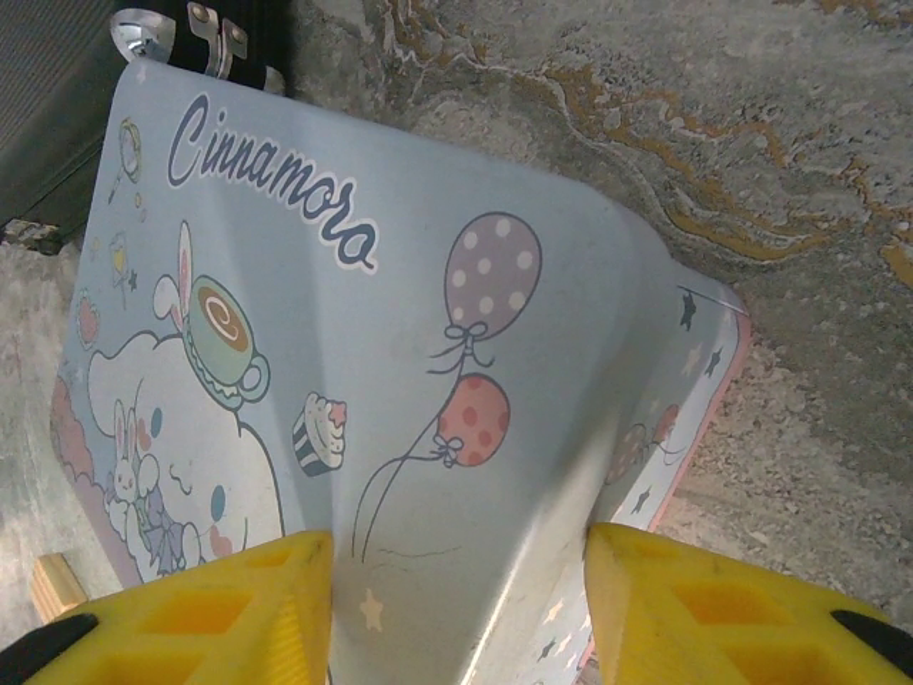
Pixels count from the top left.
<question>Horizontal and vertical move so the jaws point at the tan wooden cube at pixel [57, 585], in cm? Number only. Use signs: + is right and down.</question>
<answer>[-25.9, 22.1]</answer>
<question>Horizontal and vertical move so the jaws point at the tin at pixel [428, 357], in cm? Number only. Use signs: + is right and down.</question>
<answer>[-0.5, -3.5]</answer>
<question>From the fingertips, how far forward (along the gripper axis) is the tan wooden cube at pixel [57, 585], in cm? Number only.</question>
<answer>18.6</answer>
